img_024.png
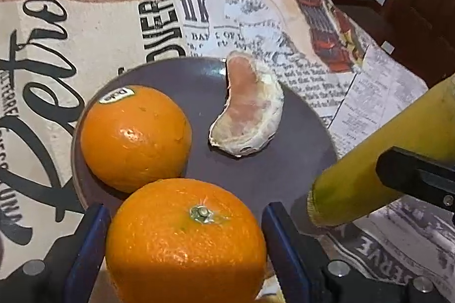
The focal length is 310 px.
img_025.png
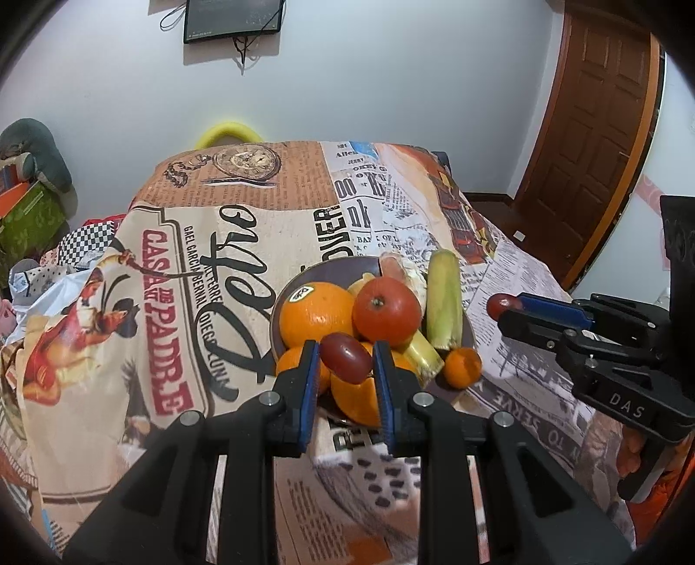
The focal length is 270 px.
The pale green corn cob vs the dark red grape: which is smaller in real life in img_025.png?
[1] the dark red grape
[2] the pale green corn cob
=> [1]
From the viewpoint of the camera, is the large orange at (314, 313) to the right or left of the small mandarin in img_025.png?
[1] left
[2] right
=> [1]
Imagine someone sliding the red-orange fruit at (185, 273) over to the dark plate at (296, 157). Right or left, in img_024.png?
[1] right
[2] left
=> [1]
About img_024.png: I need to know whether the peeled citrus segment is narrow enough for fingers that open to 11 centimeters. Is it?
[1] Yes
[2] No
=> [1]
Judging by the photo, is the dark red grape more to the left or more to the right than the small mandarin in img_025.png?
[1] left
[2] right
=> [1]
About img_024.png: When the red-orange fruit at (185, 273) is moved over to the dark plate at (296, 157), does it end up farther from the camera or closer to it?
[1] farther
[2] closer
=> [1]
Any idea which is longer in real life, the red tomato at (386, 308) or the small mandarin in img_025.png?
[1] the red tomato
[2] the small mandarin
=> [1]
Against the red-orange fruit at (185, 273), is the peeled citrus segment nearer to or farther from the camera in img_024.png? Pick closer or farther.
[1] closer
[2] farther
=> [2]
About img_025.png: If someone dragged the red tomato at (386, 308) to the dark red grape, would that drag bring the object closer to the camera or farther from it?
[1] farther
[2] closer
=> [2]
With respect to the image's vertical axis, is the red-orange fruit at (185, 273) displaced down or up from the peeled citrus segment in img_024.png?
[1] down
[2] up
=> [1]
